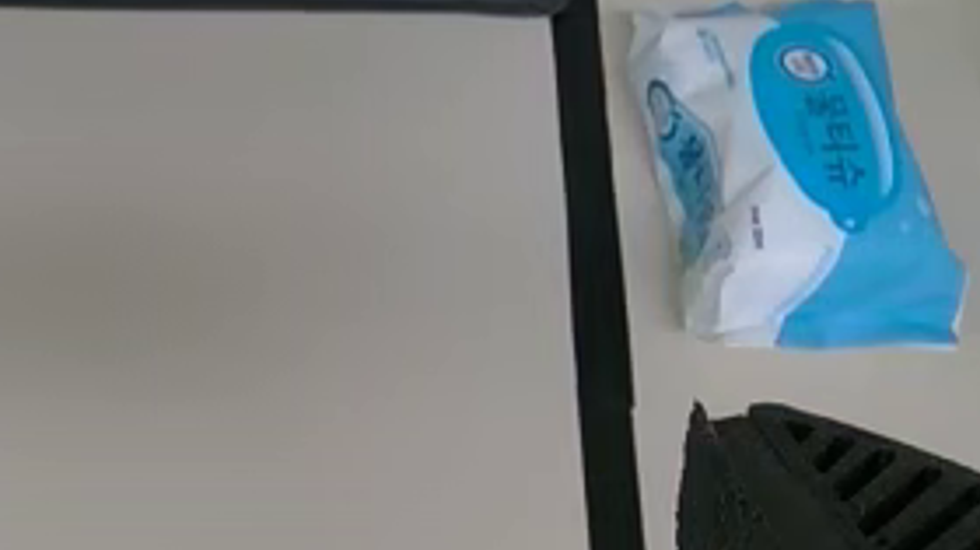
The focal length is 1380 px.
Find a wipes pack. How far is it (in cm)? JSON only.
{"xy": [799, 201], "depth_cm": 43.9}
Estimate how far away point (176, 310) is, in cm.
48.2
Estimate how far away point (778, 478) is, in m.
0.100
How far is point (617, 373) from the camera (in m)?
0.474
